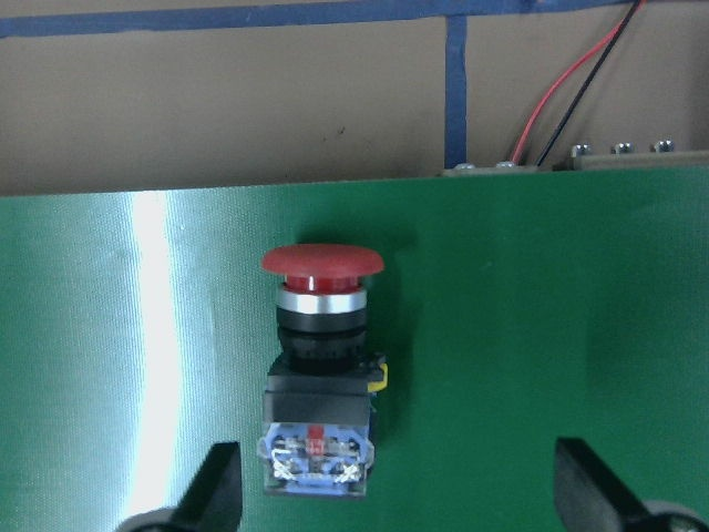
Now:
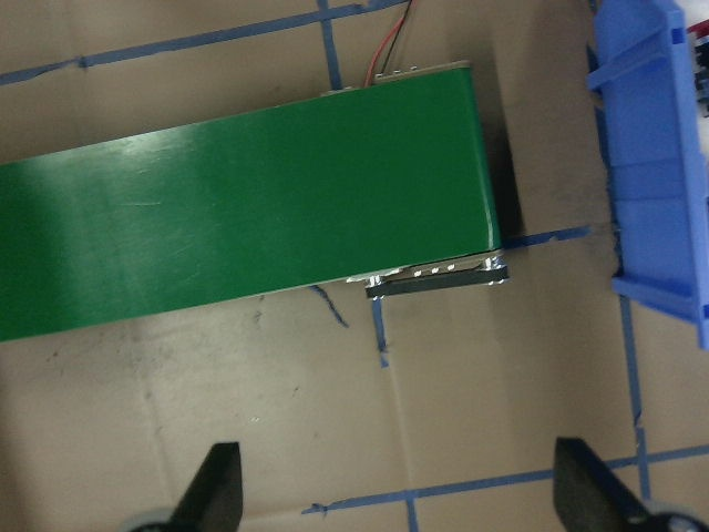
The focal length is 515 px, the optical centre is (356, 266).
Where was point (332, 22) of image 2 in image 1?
[469, 22]
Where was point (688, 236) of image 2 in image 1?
out of view
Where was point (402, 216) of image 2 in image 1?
hidden
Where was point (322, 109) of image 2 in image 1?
[446, 206]
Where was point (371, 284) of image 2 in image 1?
out of view
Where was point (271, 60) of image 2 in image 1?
[339, 77]
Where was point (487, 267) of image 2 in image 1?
out of view
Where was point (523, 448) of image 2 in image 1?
out of view
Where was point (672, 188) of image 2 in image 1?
out of view
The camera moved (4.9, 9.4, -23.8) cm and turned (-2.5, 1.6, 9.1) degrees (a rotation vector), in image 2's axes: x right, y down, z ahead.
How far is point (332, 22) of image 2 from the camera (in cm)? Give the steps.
In image 1: (469, 22)
Lens distortion: small
Corrected for the turn = (469, 22) rotated by (2.5, -1.6, -9.1) degrees = (414, -19)
Disparity in x = 414 - 332 = 82 px
Pixels from centre = 414 - 356 = 58 px
Depth = (focal length · move right - pixels from centre · move ahead) / disparity = (515 · 4.9 - 58 · (-23.8)) / 82 = (2523.5 - (-1380.4)) / 82 = 3903.9 / 82 = 47.6 cm
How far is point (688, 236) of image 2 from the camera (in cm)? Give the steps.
In image 1: out of view, so can't triangulate
Estimated depth ≈ 36.4 cm
